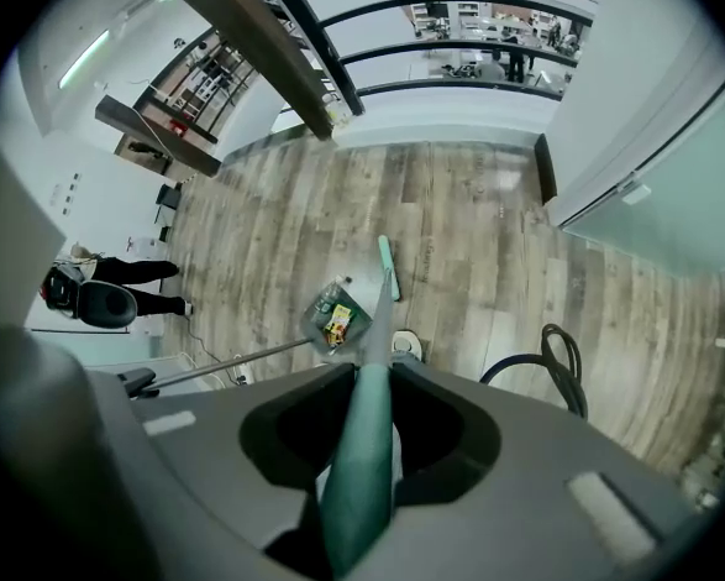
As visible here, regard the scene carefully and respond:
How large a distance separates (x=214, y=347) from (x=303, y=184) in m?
1.377

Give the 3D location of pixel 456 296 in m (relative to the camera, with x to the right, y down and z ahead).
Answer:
(0.365, 0.026, 0.681)

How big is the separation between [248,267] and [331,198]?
0.697 m

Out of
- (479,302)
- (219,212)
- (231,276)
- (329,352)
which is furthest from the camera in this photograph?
(219,212)

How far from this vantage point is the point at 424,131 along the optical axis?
2.236 feet

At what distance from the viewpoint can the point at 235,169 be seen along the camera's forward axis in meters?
1.331

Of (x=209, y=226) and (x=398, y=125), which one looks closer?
(x=398, y=125)

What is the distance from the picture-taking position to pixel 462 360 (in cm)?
66.2

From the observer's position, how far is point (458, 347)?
26.37 inches

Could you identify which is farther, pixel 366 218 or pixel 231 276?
pixel 231 276

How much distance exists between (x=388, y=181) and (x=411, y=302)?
1.893ft

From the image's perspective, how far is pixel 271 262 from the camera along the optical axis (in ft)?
3.409

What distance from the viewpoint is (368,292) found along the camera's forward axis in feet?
2.666

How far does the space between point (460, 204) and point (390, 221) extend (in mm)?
310

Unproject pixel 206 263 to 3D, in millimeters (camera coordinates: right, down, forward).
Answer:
(-1338, -202, 1354)

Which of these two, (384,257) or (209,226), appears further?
(209,226)

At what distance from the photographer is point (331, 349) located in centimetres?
86.8

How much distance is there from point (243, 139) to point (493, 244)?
8.579 ft

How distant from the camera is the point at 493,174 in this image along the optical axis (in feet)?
2.041

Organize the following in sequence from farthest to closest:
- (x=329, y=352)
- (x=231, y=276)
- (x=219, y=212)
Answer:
(x=219, y=212)
(x=231, y=276)
(x=329, y=352)

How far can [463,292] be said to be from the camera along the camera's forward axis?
2.200 ft

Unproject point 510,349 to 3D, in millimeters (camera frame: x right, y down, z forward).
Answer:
(568, 239, 594)

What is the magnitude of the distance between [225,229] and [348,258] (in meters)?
1.163
